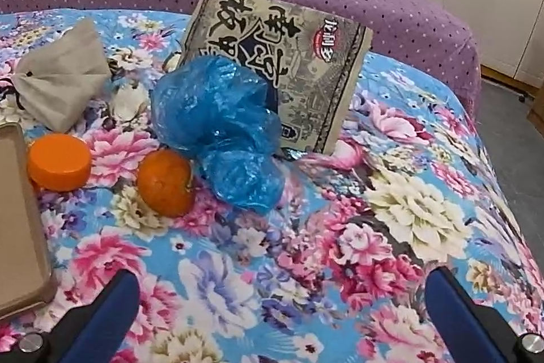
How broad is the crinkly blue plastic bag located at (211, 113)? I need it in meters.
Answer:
0.052 meters
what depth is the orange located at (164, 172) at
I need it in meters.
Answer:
0.167 meters
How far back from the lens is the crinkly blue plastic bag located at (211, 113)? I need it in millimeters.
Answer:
165 millimeters
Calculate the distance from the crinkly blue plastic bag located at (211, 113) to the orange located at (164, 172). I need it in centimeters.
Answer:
3.8 centimeters
